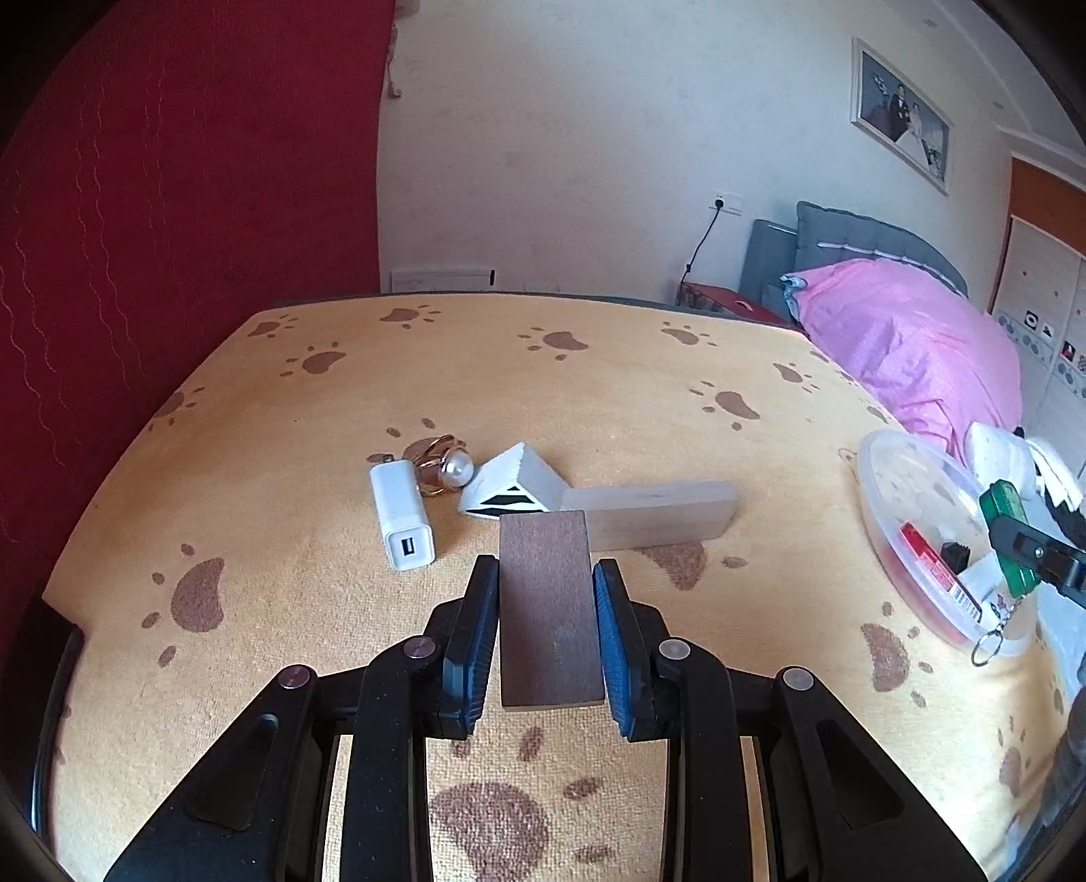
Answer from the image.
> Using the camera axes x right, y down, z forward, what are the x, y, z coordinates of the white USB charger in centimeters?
(-5.7, 2.7, 16.4)
